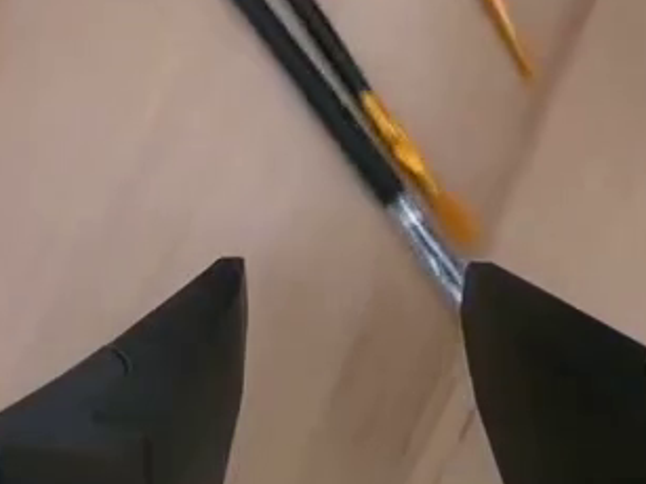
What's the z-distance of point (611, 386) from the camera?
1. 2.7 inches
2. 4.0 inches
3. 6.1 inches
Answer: 1. 2.7 inches
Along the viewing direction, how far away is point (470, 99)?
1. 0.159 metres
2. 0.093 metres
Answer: 1. 0.159 metres
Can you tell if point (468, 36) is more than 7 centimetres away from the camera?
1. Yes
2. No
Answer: 1. Yes
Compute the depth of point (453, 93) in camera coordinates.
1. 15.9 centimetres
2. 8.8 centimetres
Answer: 1. 15.9 centimetres
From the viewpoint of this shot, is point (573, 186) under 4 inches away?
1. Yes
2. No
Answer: 2. No
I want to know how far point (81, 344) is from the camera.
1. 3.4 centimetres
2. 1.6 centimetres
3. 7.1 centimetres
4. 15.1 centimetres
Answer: 4. 15.1 centimetres
